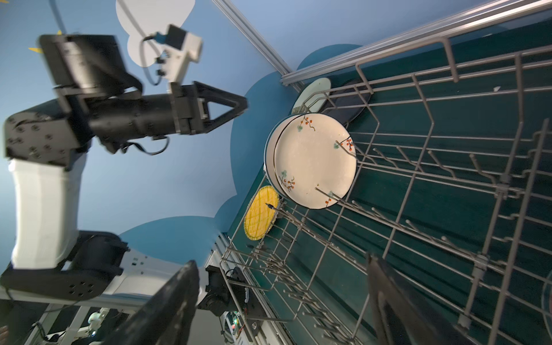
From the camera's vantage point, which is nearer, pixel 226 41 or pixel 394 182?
pixel 394 182

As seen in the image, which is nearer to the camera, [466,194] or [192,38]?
[192,38]

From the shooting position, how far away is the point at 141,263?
1.217ft

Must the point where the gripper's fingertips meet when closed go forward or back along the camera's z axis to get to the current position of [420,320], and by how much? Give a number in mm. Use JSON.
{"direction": "back", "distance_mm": 36}

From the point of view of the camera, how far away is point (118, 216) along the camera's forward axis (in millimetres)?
639

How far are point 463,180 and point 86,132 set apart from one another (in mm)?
549

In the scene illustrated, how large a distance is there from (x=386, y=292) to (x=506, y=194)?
335 mm

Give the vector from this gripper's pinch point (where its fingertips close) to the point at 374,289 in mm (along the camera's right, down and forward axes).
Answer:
(44, 4, -9)

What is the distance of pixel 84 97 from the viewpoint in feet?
0.77

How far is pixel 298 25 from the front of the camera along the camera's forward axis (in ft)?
2.14

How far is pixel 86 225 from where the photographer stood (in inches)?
23.62

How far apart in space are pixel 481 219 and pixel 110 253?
599 mm

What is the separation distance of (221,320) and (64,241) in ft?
1.52

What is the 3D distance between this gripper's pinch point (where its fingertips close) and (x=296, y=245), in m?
0.45

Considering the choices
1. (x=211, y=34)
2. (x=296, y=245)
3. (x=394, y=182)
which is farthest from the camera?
(x=211, y=34)

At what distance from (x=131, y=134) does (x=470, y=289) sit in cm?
50.1

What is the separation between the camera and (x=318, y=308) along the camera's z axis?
0.39 metres

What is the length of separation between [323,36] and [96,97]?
0.62 metres

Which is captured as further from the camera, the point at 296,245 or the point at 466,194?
the point at 296,245

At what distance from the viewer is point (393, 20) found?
1.599ft

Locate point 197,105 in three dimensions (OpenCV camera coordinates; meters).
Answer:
(-0.109, -0.067, 0.266)

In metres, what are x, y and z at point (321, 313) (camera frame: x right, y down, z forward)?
(0.087, 0.290, 0.384)

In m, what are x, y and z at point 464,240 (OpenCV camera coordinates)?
(0.278, 0.116, 0.288)

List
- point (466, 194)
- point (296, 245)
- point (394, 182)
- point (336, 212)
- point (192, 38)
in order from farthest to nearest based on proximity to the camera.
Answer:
point (296, 245) → point (336, 212) → point (394, 182) → point (466, 194) → point (192, 38)

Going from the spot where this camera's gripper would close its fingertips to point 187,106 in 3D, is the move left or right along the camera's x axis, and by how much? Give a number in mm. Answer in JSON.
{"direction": "left", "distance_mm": 121}

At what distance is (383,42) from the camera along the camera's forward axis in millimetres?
510

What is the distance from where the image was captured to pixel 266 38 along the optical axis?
789 millimetres
